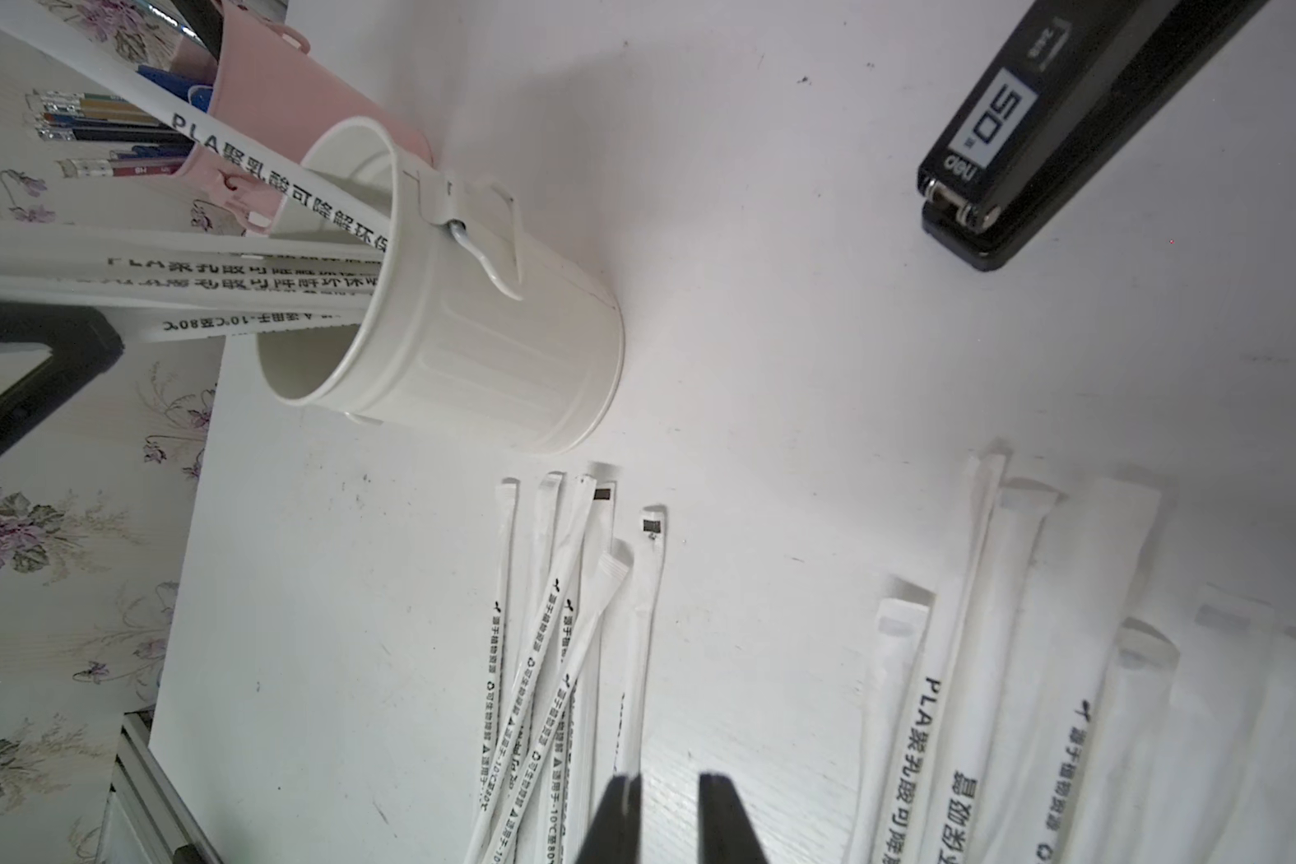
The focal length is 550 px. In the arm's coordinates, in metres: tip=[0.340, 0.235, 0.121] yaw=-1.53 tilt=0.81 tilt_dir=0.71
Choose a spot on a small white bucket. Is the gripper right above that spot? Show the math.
Small white bucket: at (484, 364)
Spot straight below the gripper: (843, 690)
Offset right in the picture ≈ -0.107 m
Offset up in the picture ≈ 0.107 m
Picture right, in the arm's axes = (cos(yaw), sin(yaw)) = (cos(-1.53), sin(-1.53)) = (0.041, -0.999)
Picture up, in the arm's axes = (-sin(yaw), cos(yaw)) = (0.999, 0.041)
Move = offset right * picture right + offset up * picture up = -0.107 * (0.041, -0.999) + 0.107 * (0.999, 0.041) = (0.103, 0.111) m
New position = tip + move = (0.340, 0.235) + (0.103, 0.111) = (0.443, 0.346) m
Distance to move = sqrt(0.103^2 + 0.111^2) = 0.151 m
Lined up (within 0.02 m)? 0.151 >= 0.02, so no
